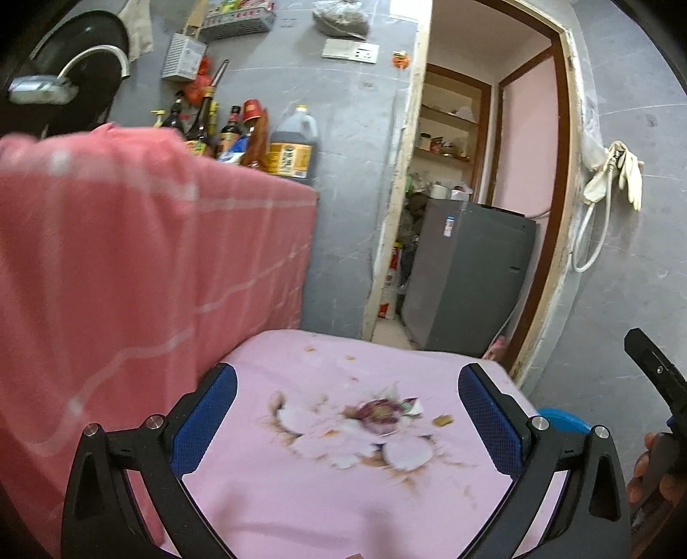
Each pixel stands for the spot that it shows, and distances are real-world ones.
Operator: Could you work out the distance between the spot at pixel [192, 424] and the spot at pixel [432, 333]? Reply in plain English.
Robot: The straight-line distance between the spot at pixel [192, 424] and the spot at pixel [432, 333] is 130.7 centimetres.
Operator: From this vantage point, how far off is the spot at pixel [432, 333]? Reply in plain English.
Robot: Along the camera's viewing axis, the spot at pixel [432, 333] is 126.7 centimetres out.
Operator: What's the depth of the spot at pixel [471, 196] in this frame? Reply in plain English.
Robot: The estimated depth of the spot at pixel [471, 196] from the camera is 180.7 centimetres.
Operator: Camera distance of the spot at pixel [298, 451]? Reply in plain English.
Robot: The depth of the spot at pixel [298, 451] is 20.9 centimetres.
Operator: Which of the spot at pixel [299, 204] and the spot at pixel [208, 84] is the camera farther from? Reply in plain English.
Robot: Comparing the spot at pixel [299, 204] with the spot at pixel [208, 84], the object at greater depth is the spot at pixel [208, 84].
